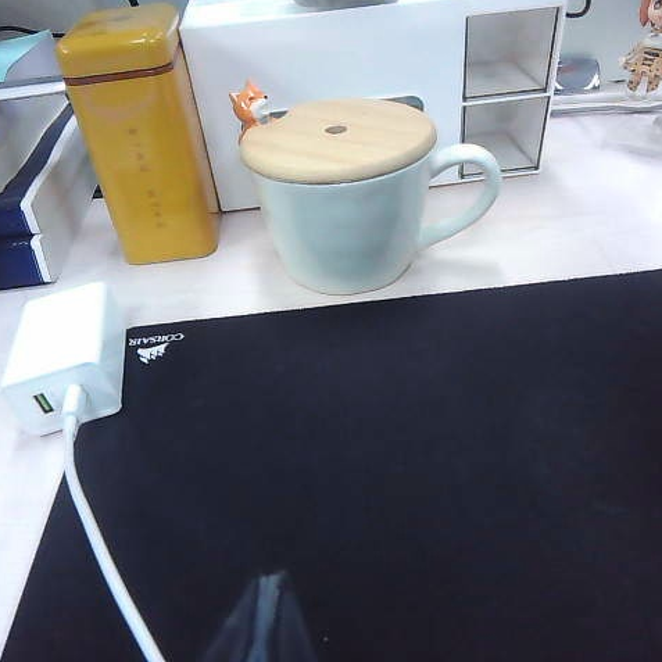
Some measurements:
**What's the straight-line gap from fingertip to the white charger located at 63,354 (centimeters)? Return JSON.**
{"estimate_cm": 22.3}

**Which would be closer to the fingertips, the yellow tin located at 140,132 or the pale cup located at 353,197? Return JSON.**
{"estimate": "pale cup"}

